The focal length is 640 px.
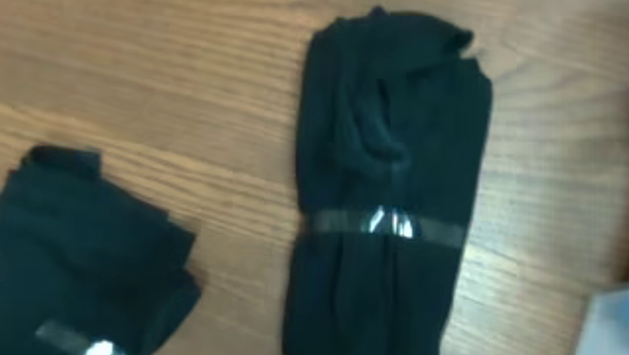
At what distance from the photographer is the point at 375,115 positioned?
14.78 inches

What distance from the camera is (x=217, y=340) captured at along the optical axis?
1.345 feet

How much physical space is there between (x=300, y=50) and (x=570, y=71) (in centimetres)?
17.2

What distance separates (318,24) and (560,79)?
0.520ft

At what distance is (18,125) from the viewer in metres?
0.44

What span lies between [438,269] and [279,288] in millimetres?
102

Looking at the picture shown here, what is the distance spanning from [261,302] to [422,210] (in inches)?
4.69

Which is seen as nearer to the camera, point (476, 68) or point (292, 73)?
point (476, 68)

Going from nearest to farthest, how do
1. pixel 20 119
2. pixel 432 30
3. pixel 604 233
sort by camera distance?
1. pixel 432 30
2. pixel 604 233
3. pixel 20 119

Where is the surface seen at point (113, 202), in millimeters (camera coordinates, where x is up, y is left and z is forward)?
(-16, 133, 417)

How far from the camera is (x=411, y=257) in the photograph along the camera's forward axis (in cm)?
38.7

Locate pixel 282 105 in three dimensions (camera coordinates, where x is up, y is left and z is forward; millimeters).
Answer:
(47, 22, 431)

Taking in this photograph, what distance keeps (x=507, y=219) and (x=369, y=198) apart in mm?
95

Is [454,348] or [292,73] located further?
[292,73]

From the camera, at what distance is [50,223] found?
1.330 feet

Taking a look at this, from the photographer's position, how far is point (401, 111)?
381mm

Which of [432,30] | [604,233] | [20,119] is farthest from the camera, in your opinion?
[20,119]

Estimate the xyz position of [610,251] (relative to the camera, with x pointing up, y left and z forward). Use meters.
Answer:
(-0.047, -0.182, 0.406)

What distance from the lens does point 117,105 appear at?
43.7 cm

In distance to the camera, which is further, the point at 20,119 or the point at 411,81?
the point at 20,119

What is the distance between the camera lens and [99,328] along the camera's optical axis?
0.39 metres

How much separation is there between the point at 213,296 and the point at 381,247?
0.381 ft

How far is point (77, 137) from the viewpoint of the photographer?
1.428 feet
